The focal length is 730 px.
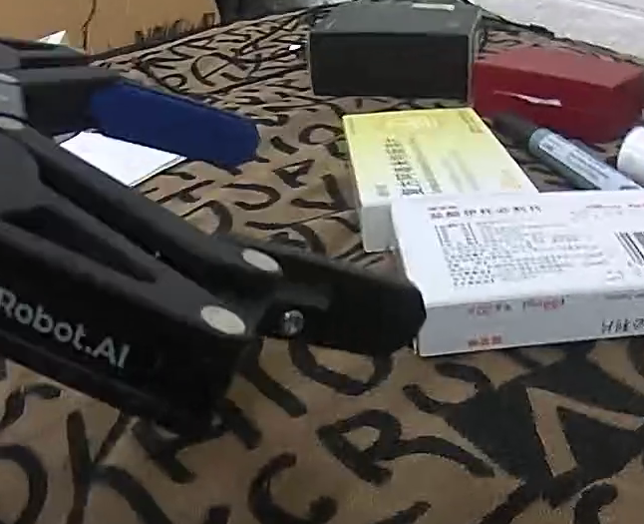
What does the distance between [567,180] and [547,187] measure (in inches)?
0.45

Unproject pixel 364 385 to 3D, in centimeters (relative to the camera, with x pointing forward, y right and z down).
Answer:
(19.2, 1.1, 3.2)

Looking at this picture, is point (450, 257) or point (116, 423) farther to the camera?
point (450, 257)

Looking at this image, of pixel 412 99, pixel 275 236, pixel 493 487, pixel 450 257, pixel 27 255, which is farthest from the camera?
pixel 412 99

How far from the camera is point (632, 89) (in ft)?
1.140

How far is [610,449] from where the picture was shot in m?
0.162

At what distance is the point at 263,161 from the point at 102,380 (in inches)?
9.80

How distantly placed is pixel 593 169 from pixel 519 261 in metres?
0.096

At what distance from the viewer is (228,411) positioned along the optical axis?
188 millimetres

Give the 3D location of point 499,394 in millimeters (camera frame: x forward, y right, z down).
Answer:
(184, 46, 33)

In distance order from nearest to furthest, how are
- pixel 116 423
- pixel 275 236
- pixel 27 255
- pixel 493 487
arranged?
pixel 27 255, pixel 493 487, pixel 116 423, pixel 275 236

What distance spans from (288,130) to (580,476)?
0.255 meters

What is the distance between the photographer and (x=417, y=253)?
0.704ft

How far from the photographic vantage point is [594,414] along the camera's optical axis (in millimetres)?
175

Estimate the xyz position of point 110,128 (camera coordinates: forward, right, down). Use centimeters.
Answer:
(20.6, -6.1, -4.0)

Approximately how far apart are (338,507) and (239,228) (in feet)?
0.480

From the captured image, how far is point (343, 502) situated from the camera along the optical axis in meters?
0.157

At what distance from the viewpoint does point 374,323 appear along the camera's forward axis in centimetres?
14.2

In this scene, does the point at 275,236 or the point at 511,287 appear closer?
the point at 511,287

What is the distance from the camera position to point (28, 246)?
0.320 feet

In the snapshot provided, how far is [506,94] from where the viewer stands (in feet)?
1.188

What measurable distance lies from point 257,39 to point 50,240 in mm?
493

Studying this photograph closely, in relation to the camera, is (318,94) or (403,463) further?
(318,94)
